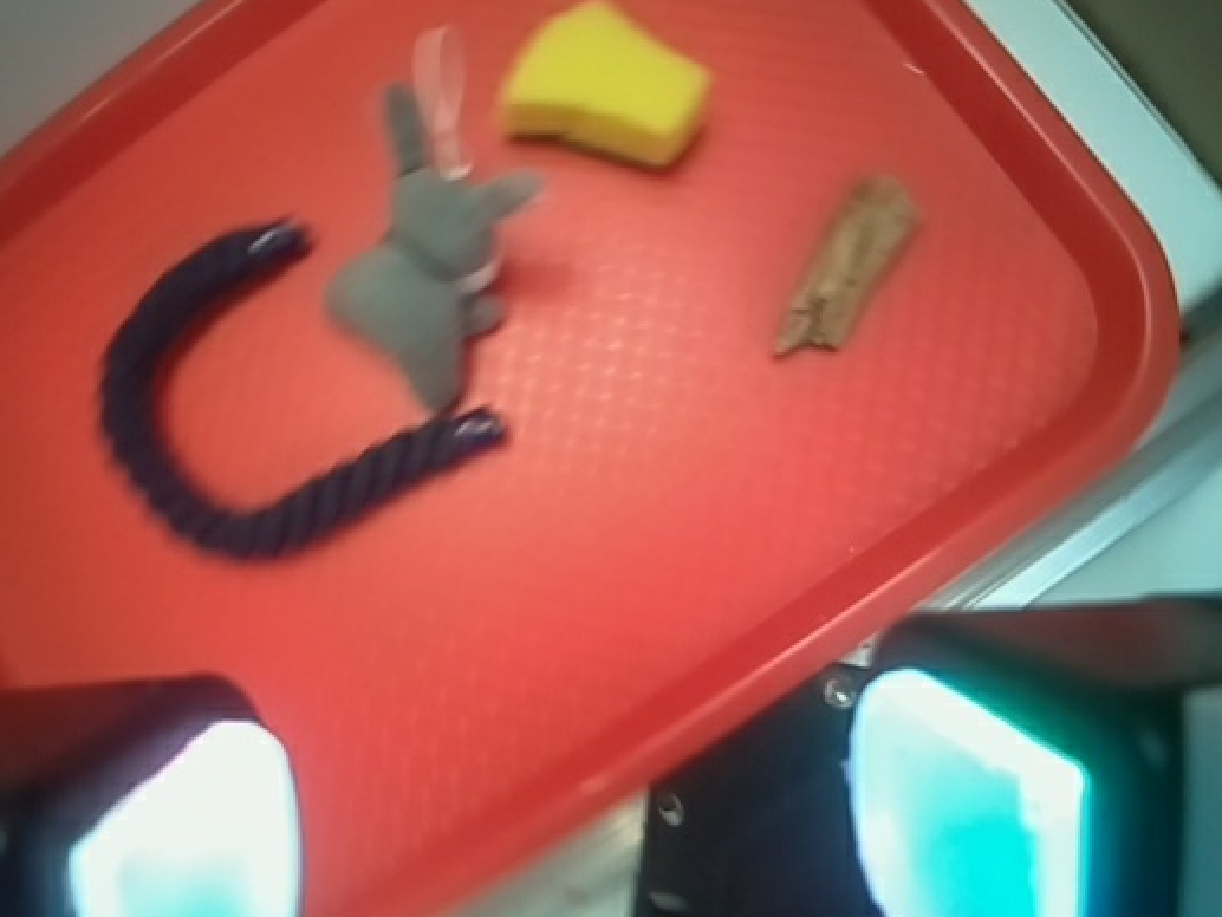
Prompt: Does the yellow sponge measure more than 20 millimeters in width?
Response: yes

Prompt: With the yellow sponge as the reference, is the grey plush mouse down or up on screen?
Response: down

